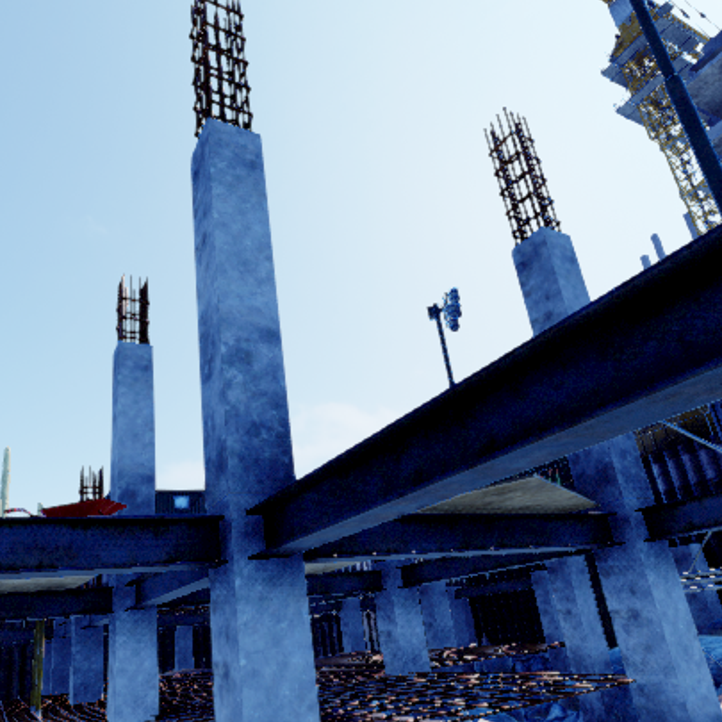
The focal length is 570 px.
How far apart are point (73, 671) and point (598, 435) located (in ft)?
42.6

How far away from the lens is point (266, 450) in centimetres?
474

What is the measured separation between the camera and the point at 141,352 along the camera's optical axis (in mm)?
9883

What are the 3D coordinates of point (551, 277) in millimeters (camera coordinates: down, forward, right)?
(-1121, 8481, 2621)

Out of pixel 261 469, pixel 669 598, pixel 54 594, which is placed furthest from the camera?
pixel 54 594

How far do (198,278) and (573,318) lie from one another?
14.6 feet

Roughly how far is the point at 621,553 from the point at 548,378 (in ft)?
18.6

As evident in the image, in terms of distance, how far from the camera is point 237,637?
12.9ft

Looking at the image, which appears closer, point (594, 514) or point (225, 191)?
point (225, 191)

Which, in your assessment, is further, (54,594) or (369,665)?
(369,665)

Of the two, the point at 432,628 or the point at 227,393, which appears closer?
the point at 227,393

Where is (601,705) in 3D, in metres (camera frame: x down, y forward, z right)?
(7.39, 12.02, 5.09)

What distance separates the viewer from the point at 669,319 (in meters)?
1.98

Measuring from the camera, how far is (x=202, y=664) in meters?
25.4

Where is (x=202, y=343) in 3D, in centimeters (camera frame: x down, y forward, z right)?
(-15, 544, -156)

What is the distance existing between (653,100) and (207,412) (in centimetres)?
5850

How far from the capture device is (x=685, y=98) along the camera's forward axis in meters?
13.0

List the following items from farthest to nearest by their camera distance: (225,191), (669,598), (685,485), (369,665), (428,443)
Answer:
(685,485) > (369,665) > (669,598) > (225,191) > (428,443)

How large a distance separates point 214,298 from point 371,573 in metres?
7.36

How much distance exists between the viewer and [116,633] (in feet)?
25.2

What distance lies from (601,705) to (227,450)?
463 inches

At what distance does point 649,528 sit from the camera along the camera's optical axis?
7.03 m

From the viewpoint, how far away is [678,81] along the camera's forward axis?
13254mm
